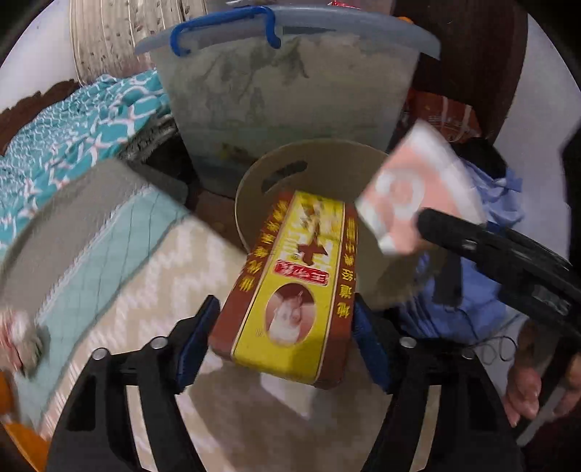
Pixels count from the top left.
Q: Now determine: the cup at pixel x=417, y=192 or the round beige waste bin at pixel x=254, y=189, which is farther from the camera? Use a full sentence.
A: Of the pair the cup at pixel x=417, y=192 and the round beige waste bin at pixel x=254, y=189, the one farther out is the round beige waste bin.
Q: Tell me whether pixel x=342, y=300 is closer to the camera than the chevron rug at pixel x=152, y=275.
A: yes
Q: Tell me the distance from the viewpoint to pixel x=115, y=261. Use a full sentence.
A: The depth of pixel x=115, y=261 is 15.6cm.
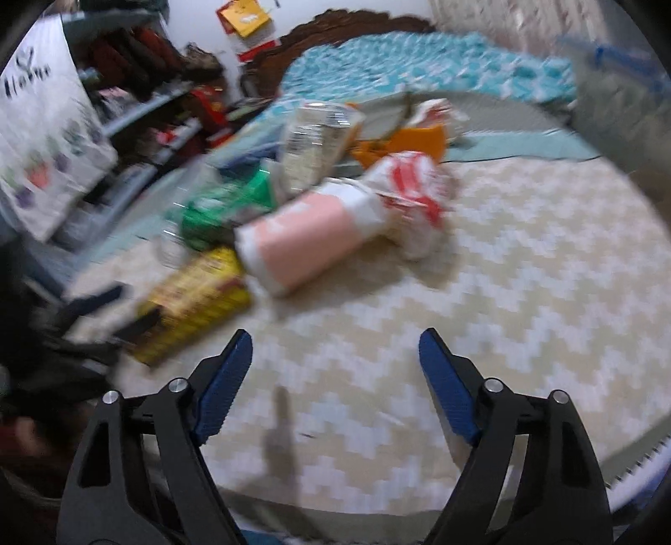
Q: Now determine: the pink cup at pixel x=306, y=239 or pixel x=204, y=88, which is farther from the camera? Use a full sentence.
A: Of the pair the pink cup at pixel x=306, y=239 and pixel x=204, y=88, the one farther out is pixel x=204, y=88.
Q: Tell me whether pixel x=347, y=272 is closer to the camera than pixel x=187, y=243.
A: yes
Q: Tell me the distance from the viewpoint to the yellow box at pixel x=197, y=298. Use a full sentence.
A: The depth of the yellow box at pixel x=197, y=298 is 16.3cm.
